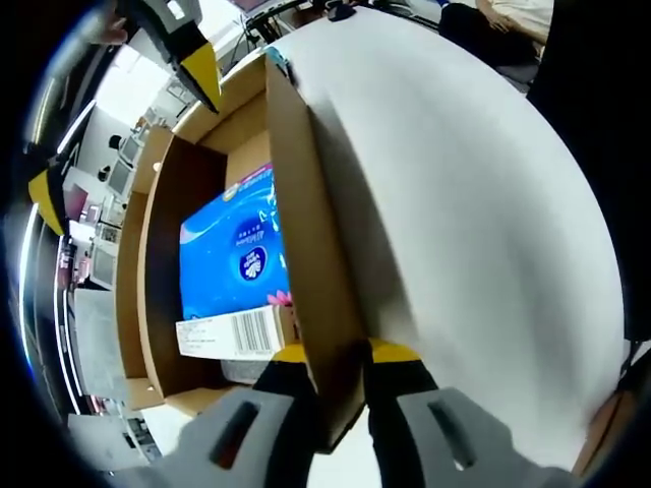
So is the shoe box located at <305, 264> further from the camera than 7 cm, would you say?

yes

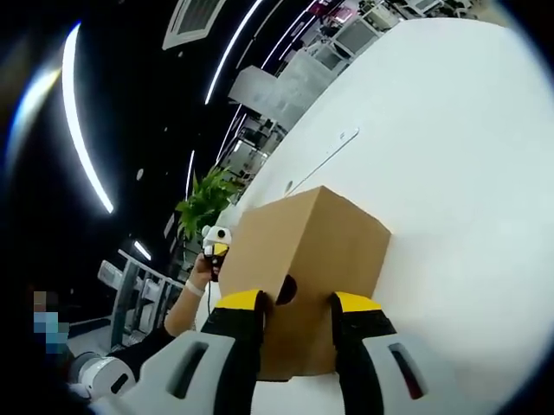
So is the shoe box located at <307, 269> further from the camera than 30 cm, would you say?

no

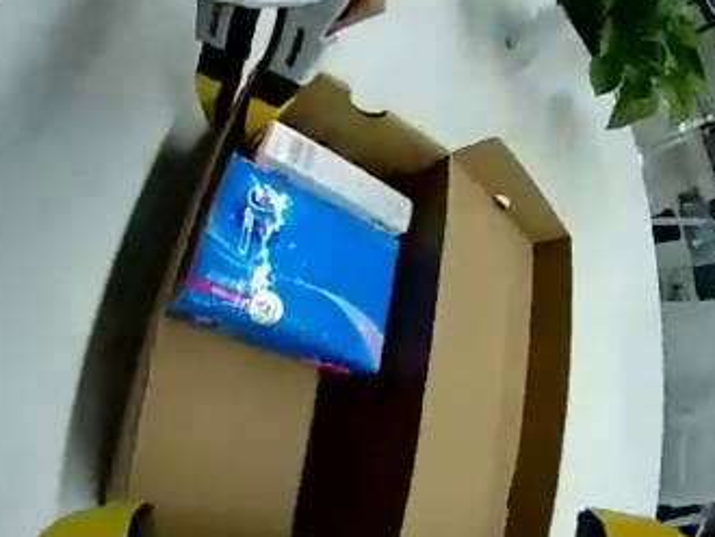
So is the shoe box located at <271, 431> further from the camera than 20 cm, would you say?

yes

